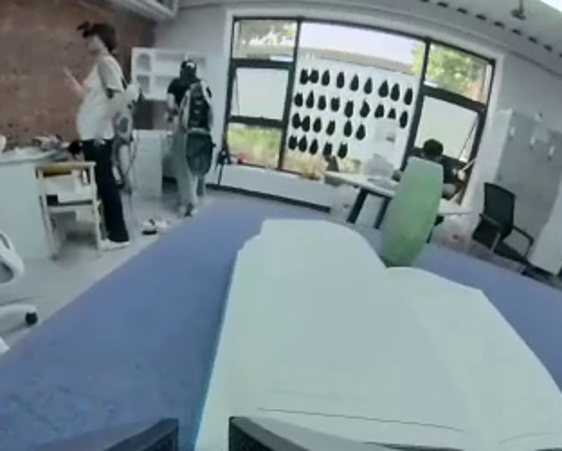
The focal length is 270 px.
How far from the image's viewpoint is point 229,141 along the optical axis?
4687mm

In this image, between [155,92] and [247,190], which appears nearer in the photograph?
[155,92]

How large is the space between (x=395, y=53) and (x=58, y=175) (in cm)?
451.0

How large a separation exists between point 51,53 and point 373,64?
4.199 m

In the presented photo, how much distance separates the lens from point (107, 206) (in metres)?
1.946

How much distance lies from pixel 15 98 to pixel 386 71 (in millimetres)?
4714

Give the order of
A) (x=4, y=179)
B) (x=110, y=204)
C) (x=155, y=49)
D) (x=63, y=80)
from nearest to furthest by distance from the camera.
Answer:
1. (x=4, y=179)
2. (x=110, y=204)
3. (x=63, y=80)
4. (x=155, y=49)

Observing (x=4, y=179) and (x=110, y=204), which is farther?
(x=110, y=204)

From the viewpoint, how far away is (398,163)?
4287mm

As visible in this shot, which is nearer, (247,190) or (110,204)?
(110,204)

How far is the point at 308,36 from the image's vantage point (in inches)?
156.07

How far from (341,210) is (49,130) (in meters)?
3.854

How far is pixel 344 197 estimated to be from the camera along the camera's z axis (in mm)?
3831

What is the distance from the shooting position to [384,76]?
3975 mm

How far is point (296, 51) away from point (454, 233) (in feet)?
11.363

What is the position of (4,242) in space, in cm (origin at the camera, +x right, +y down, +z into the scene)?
(-118.6, 1.6, 81.2)

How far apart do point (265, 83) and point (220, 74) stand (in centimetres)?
72.4

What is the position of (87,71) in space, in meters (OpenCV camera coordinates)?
(-2.332, -2.151, 2.840)

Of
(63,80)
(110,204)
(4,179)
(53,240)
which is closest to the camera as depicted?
(4,179)

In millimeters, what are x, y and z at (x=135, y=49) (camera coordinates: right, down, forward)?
(-1876, -2617, 3318)

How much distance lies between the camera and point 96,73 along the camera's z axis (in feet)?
5.493

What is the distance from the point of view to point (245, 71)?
14.003 ft

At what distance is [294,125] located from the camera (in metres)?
4.404
